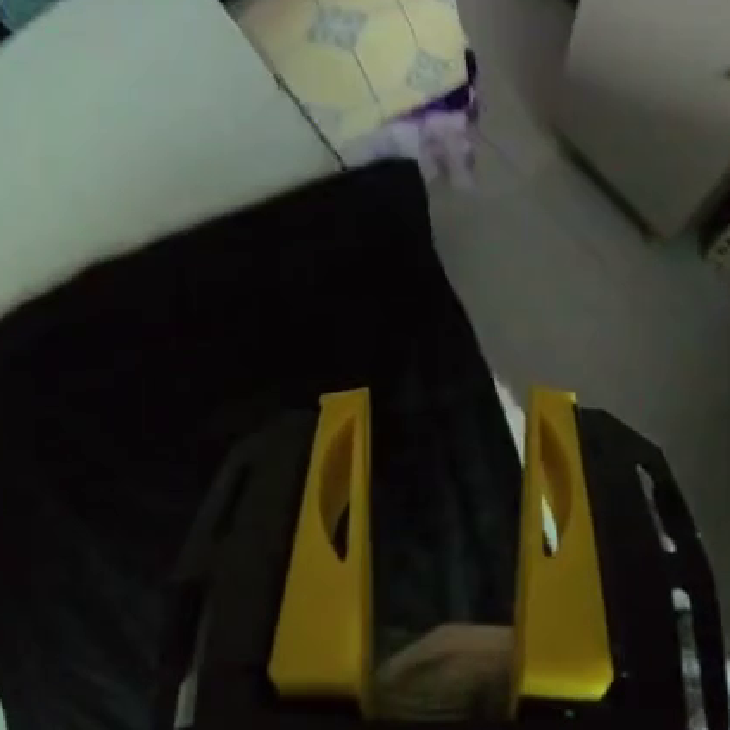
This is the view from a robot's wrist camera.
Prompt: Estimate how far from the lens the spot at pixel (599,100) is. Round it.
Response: approx. 100 cm

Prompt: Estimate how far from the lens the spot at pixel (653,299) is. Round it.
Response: approx. 113 cm

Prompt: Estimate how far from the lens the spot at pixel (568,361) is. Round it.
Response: approx. 112 cm

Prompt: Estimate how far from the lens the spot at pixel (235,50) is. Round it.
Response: approx. 35 cm

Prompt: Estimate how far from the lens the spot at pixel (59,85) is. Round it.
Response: approx. 40 cm

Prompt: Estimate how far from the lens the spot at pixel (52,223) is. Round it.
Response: approx. 33 cm

